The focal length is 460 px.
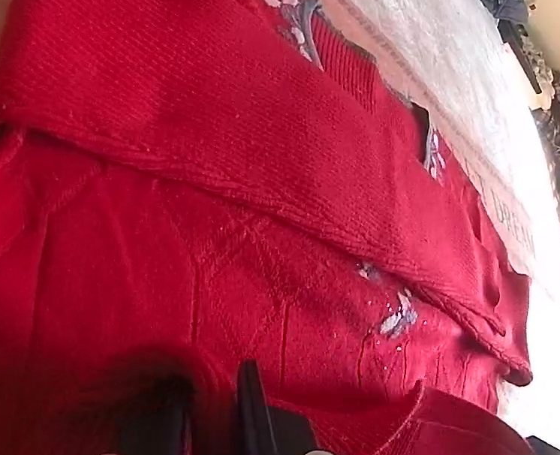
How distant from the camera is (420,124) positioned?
1.267ft

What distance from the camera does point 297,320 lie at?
0.20m

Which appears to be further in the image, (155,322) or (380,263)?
(380,263)

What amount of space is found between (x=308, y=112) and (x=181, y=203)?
4.07 inches

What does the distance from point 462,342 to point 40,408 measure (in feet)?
1.02

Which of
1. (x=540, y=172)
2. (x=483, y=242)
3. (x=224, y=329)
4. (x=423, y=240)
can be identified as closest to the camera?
(x=224, y=329)

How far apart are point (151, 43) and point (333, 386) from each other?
179mm

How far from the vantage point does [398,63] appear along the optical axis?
41.5 cm

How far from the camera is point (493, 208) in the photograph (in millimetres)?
521

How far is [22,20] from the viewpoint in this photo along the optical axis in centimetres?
13.3

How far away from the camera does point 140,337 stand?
0.15 metres

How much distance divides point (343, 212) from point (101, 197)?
127 millimetres

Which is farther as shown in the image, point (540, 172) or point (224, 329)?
point (540, 172)

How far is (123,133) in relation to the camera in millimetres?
158

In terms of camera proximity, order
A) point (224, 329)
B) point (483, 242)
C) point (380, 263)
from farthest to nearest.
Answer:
point (483, 242), point (380, 263), point (224, 329)

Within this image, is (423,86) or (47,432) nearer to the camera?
(47,432)

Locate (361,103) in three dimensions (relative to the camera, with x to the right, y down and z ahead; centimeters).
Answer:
(5.8, -8.5, 30.9)

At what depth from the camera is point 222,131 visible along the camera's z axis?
200 millimetres

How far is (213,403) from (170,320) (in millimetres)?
60

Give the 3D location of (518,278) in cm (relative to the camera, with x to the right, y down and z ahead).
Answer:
(26.6, 5.1, 46.0)

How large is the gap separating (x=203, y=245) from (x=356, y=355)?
10.7cm

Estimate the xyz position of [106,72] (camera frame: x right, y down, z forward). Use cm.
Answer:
(-6.6, -6.2, 16.4)

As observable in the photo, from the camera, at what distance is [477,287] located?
36.5 cm
